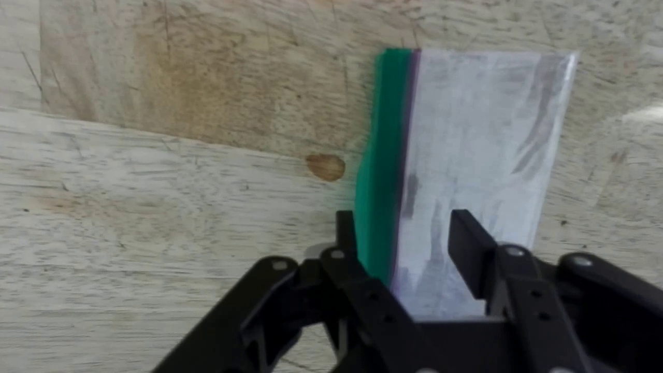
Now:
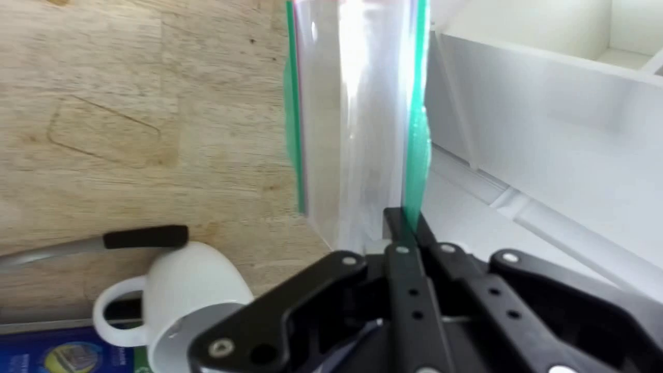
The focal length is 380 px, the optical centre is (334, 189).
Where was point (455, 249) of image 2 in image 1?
on the gripper
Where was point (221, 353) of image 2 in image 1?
on the gripper
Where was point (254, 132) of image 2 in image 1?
hidden
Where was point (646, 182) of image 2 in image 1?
out of view
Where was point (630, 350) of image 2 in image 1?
on the gripper
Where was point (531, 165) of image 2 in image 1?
out of view
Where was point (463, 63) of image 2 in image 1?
out of view
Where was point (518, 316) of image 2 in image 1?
on the gripper
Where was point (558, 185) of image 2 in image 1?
out of view
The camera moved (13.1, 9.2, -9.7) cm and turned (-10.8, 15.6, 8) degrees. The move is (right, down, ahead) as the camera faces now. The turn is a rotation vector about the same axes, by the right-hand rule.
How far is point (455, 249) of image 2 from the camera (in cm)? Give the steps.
In image 1: it moves with the camera, so can't triangulate
Depth by eye ~ 12.7 cm
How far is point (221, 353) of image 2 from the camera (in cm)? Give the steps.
In image 1: it moves with the camera, so can't triangulate
Depth by eye ~ 8.3 cm
